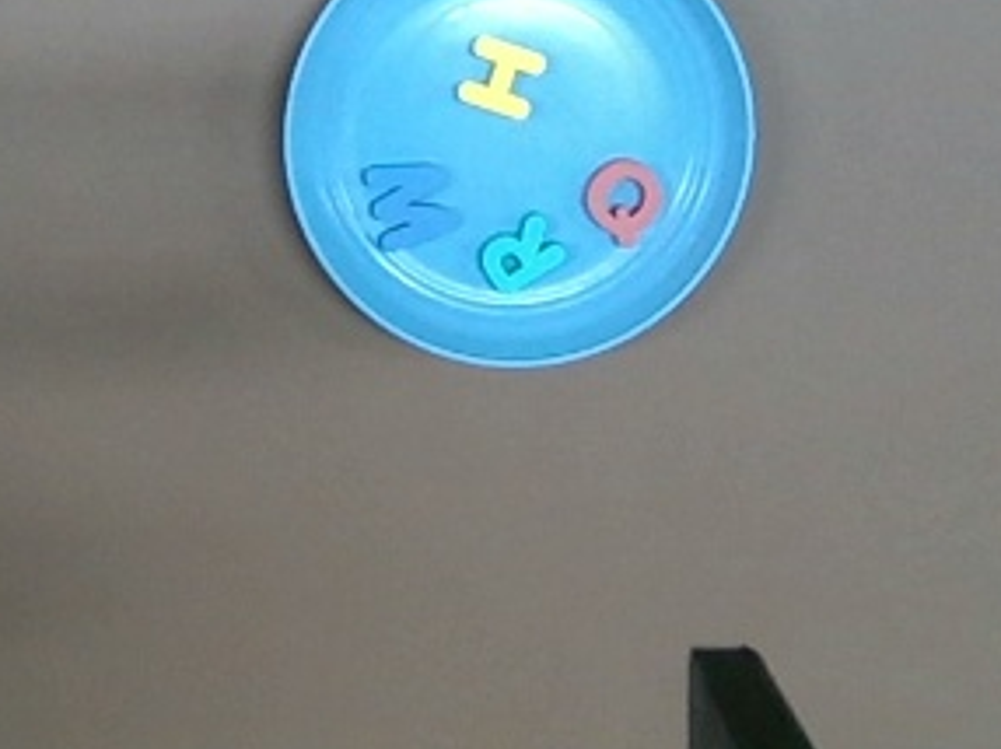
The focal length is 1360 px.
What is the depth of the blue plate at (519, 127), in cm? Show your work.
Real span ≈ 19.7 cm
Edges: (285, 136), (754, 136)
Span in pixels = 754 - 285 = 469 px
Distance = focal length * real span / span in pixels = 1360 * 19.7 / 469 = 57.1 cm
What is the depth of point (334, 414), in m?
0.616
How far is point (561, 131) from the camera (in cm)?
58.7
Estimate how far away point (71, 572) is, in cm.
63.0
